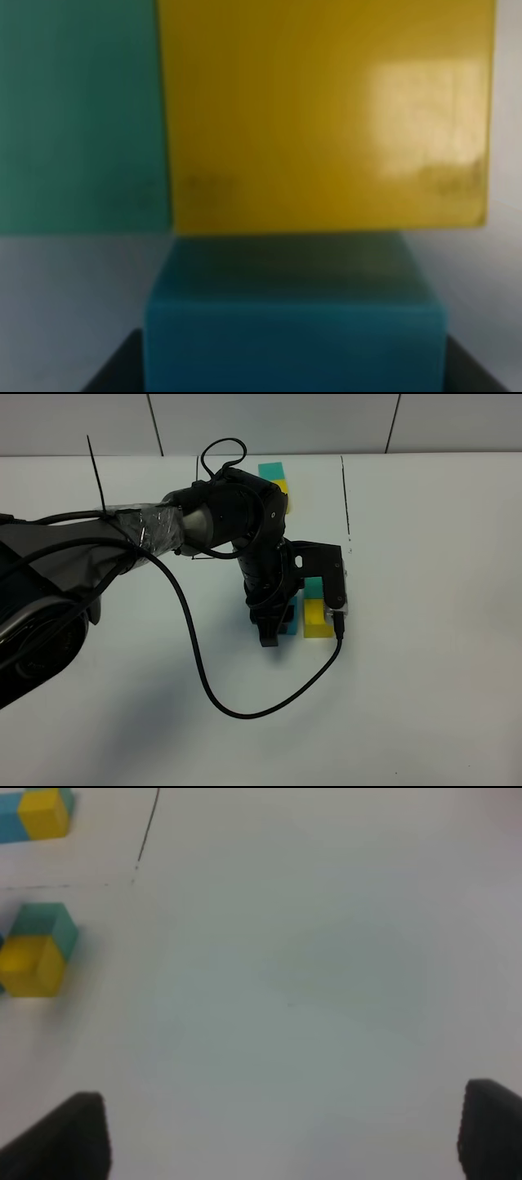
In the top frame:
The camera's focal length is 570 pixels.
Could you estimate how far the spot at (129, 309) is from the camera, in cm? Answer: 13.0 cm
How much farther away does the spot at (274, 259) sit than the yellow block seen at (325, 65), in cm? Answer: 2.0 cm
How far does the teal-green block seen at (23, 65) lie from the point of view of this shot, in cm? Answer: 7.7 cm
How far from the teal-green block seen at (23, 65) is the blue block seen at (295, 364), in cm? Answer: 5.7 cm
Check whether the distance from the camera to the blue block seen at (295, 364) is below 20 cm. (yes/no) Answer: Yes
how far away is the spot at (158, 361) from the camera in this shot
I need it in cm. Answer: 8.6 cm
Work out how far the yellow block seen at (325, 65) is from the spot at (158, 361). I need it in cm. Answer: 4.9 cm
